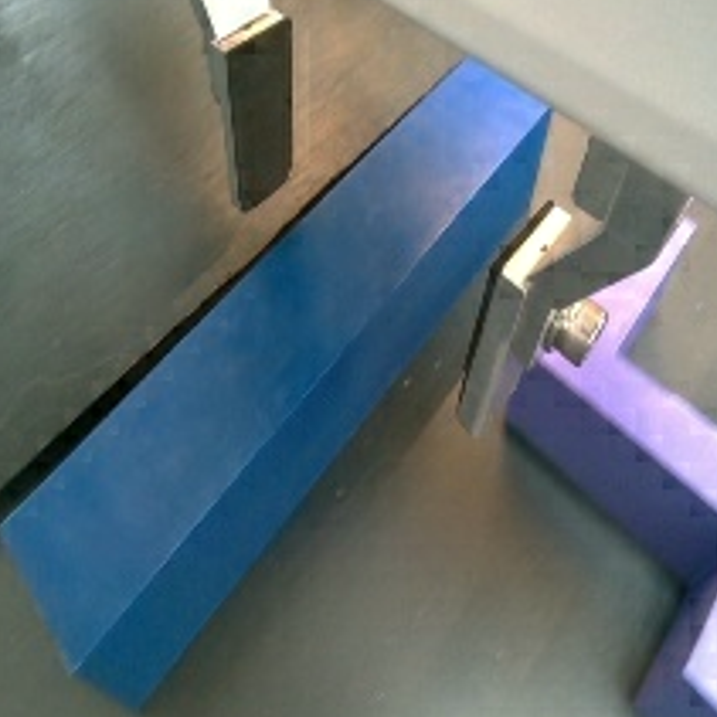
| the spot at (x=90, y=246) depth | 17.4 centimetres |
| distance camera to the spot at (x=191, y=314) | 19.6 centimetres |
| true distance the spot at (x=22, y=521) to the spot at (x=191, y=314) | 8.6 centimetres |
| line length the spot at (x=474, y=643) to the spot at (x=130, y=633) | 9.0 centimetres |
| line length the spot at (x=684, y=480) to the spot at (x=606, y=674) | 4.4 centimetres |
